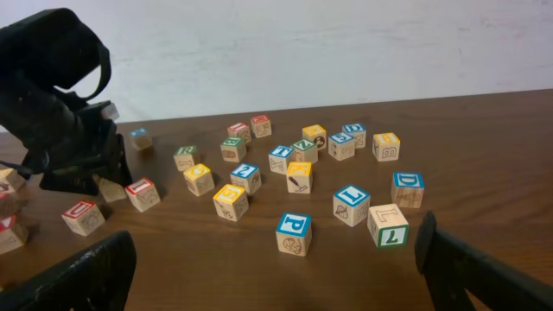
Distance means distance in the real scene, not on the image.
need distance point 183,65 to point 369,204
A rough figure will do. Reply in plain English.
Answer:
That's roughly 47 cm.
need distance point 212,143 to point 537,30
A rough figure will do. Reply in plain English.
Answer:
About 63 cm apart.
Estimate how far from the lens point 369,204 is. A rough figure will do. Reply in plain English.
Answer:
Around 32 cm.
What margin of depth does point 183,65 have over point 215,189? A rough figure will do. Reply in plain English.
Answer:
Estimated 19 cm.
Let me know the depth of point 212,143. A rough figure will do. Reply in plain English.
Answer:
About 53 cm.
Not the pixel distance, the real one: how far is point 330,91 from point 346,190? A rough figure will do. Reply in plain English.
Answer:
I get 33 cm.
